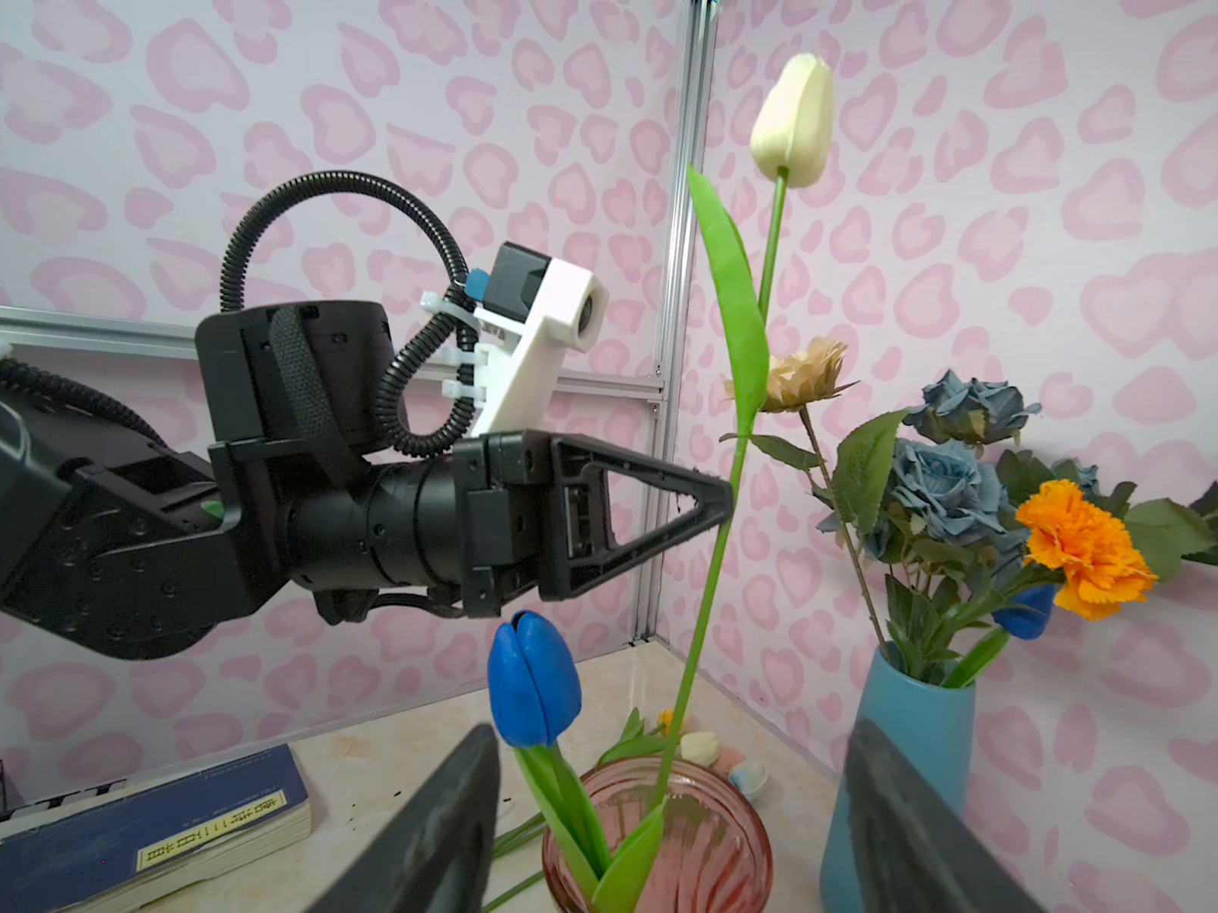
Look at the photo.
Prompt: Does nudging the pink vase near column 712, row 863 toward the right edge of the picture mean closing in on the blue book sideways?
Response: no

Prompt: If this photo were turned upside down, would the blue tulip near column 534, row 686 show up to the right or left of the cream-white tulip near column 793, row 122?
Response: right

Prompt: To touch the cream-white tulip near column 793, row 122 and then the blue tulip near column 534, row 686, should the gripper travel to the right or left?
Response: left

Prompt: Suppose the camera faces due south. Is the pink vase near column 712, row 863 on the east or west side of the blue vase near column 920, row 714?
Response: east

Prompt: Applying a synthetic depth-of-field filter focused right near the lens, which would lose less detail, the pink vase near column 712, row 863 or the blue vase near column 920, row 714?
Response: the pink vase

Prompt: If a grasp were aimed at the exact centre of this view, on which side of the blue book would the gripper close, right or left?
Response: right

